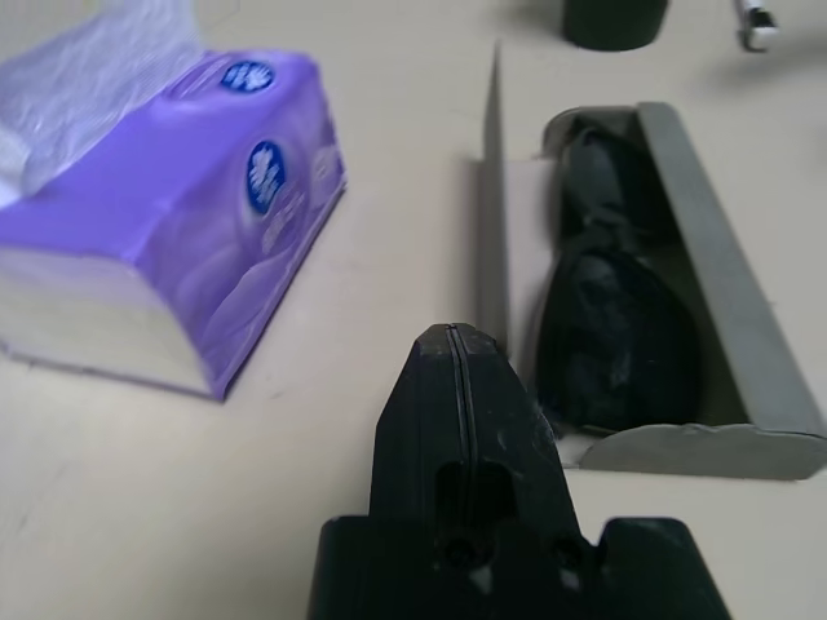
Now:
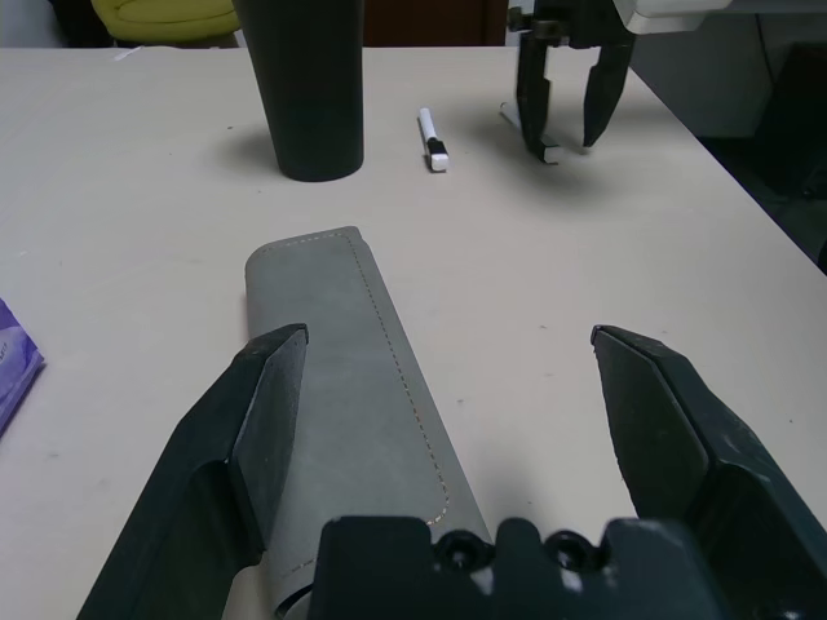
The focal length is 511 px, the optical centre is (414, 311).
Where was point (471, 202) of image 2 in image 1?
[798, 89]
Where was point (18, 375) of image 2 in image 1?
[331, 191]
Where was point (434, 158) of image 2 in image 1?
[758, 32]
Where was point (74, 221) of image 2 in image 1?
[363, 69]
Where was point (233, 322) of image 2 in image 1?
[513, 179]
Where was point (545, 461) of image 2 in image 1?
out of view
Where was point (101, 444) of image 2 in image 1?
[393, 264]
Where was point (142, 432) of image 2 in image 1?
[428, 261]
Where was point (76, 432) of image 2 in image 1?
[372, 249]
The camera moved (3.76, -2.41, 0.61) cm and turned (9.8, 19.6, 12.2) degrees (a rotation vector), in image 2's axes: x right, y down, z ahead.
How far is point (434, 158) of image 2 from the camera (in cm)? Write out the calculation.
Match in image 1: (758, 32)
Lens distortion: small
Corrected for the turn = (758, 32) rotated by (-9.8, -19.6, -12.2) degrees = (488, 127)
Parallax in x = 488 - 434 = 54 px
Pixels from centre = 488 - 414 = 74 px
Depth = (focal length · move right - pixels from centre · move ahead) / parallax = (511 · 3.76 - 74 · 0.61) / 54 = (1921.36 - 45.14) / 54 = 1876.22 / 54 = 34.7 cm
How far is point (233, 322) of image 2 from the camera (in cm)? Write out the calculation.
Match in image 1: (513, 179)
Lens distortion: small
Corrected for the turn = (513, 179) rotated by (-9.8, -19.6, -12.2) degrees = (317, 270)
Parallax in x = 317 - 233 = 84 px
Pixels from centre = 317 - 414 = -97 px
Depth = (focal length · move right - pixels from centre · move ahead) / parallax = (511 · 3.76 - (-97) · 0.61) / 84 = (1921.36 - (-59.17)) / 84 = 1980.53 / 84 = 23.6 cm
